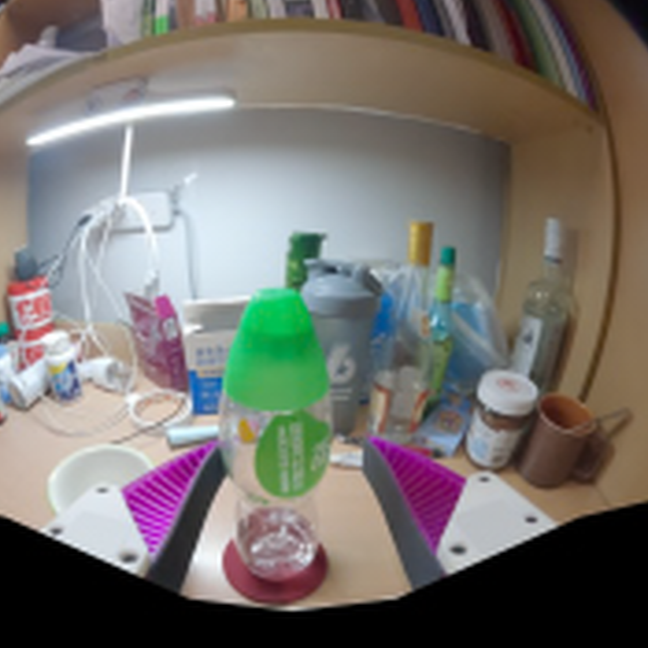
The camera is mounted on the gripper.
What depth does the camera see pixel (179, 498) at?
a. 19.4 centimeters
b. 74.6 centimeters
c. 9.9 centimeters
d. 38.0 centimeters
c
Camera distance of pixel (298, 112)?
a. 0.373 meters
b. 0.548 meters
b
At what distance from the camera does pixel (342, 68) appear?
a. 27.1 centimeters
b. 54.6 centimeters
a
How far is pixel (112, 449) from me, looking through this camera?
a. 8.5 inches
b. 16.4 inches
a
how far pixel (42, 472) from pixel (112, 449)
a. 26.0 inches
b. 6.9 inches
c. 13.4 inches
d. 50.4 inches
b
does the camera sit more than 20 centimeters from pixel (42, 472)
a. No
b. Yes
b
